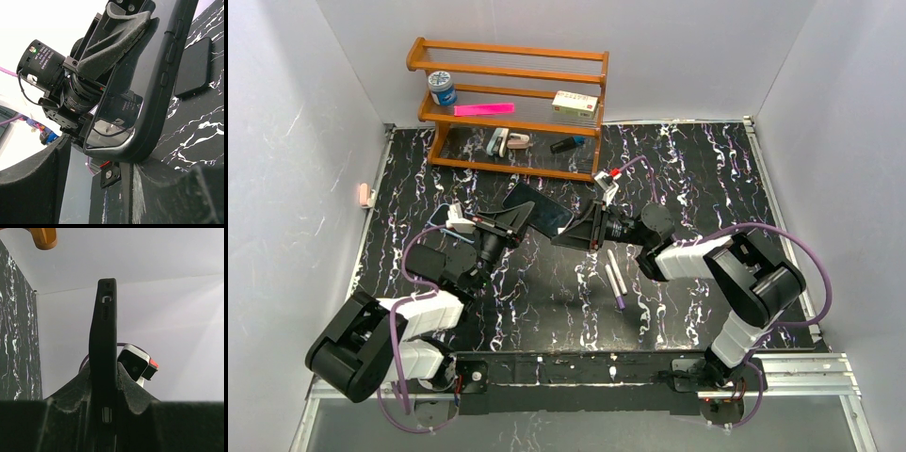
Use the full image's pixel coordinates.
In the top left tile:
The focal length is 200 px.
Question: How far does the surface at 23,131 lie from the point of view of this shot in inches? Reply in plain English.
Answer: In this image, the depth of the surface at 23,131 is roughly 98.3 in.

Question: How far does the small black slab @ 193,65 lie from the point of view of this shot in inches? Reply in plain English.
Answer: In this image, the depth of the small black slab @ 193,65 is roughly 17.3 in.

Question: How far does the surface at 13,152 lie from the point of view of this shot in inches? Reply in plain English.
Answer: In this image, the depth of the surface at 13,152 is roughly 90.3 in.

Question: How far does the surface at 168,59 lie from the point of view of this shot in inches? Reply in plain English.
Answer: In this image, the depth of the surface at 168,59 is roughly 3.6 in.

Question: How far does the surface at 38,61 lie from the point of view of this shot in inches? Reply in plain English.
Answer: In this image, the depth of the surface at 38,61 is roughly 10.1 in.

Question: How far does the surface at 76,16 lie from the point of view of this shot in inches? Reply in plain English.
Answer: In this image, the depth of the surface at 76,16 is roughly 23.5 in.

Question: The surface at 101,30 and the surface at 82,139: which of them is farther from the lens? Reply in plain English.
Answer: Ranking the surface at 101,30 and the surface at 82,139 by depth, the farther comes out as the surface at 82,139.

